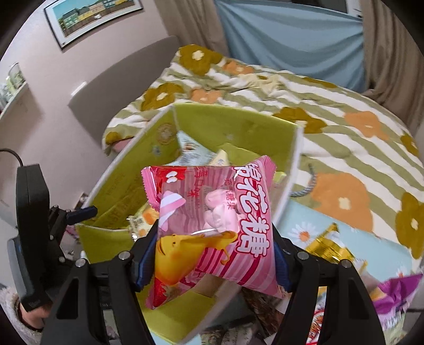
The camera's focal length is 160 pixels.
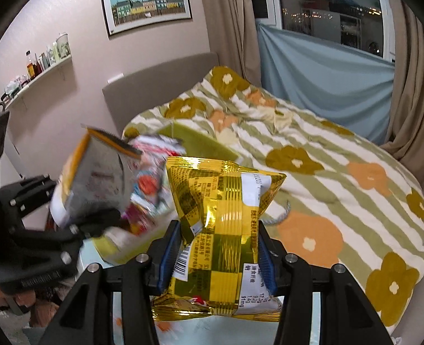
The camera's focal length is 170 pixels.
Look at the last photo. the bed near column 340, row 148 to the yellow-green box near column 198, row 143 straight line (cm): 76.2
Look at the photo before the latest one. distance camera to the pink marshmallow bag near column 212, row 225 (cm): 8.2
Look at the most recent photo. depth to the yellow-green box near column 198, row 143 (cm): 40.9
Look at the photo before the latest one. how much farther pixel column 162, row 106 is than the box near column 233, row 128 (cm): 52.1
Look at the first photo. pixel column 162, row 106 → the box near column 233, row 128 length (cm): 67.9
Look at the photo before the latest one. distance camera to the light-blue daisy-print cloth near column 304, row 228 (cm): 23.0
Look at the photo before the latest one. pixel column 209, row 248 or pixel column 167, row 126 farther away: pixel column 167, row 126
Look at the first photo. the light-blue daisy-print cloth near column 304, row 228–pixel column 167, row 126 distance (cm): 31.6
